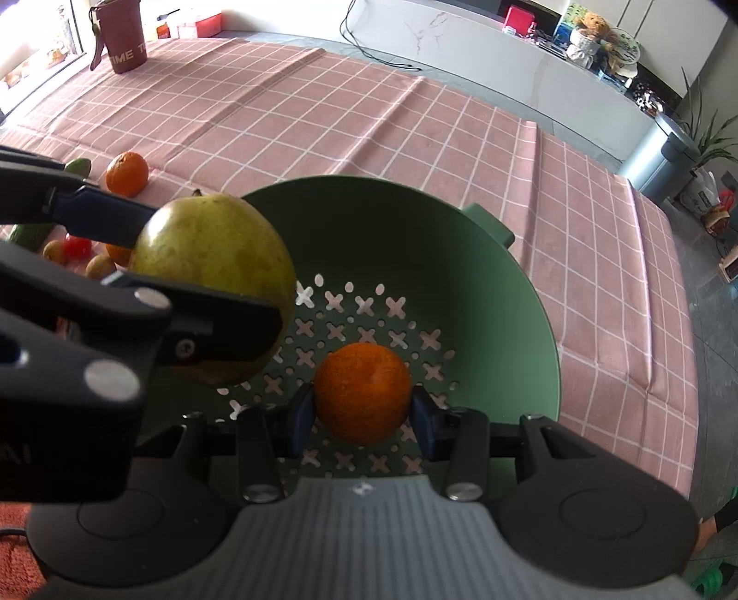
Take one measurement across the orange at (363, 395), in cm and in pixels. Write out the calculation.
Physical span ≈ 4.2 cm
Endpoints: (363, 342), (363, 445)
Span in pixels = 445 - 342 = 103 px
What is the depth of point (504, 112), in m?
0.40
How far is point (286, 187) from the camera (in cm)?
17.2
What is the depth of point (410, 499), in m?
0.05
